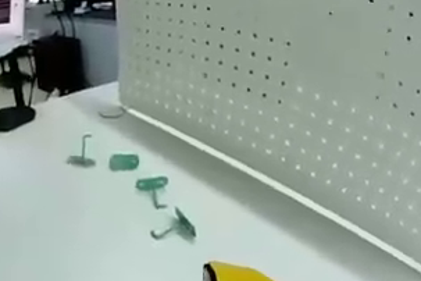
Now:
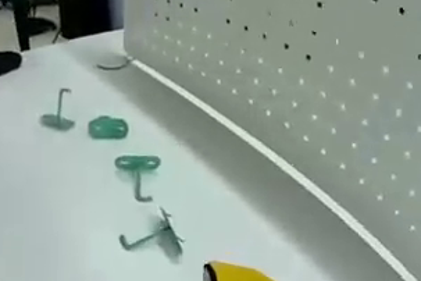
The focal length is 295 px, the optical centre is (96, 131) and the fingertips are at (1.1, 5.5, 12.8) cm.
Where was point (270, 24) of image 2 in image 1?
[242, 75]
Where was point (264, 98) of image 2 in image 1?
[250, 134]
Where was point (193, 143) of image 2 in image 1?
[189, 167]
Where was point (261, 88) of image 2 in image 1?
[247, 127]
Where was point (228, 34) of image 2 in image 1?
[211, 85]
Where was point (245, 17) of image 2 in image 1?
[225, 72]
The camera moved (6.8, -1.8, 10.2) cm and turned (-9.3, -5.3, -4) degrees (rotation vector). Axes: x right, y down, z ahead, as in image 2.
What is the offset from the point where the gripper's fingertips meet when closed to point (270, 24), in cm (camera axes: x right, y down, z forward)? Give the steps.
In image 1: (242, 75)
Lens distortion: too large to triangulate
Estimated depth: about 23.9 cm
Right of the camera: about 17.0 cm
Down from the camera: about -10.5 cm
From the fingertips = (right, down, depth) - fingertips = (17.0, -10.5, 23.9) - (1.1, 5.5, 12.8) = (15.9, -16.0, 11.1) cm
Would the fingertips close on that exact spot? no
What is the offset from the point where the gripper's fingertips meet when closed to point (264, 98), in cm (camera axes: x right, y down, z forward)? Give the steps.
In image 1: (250, 134)
Lens distortion: too large to triangulate
Estimated depth: about 27.8 cm
Right of the camera: about 18.0 cm
Down from the camera: about -3.6 cm
From the fingertips = (right, down, depth) - fingertips = (18.0, -3.6, 27.8) - (1.1, 5.5, 12.8) = (16.9, -9.1, 15.0) cm
Would the fingertips close on that exact spot? no
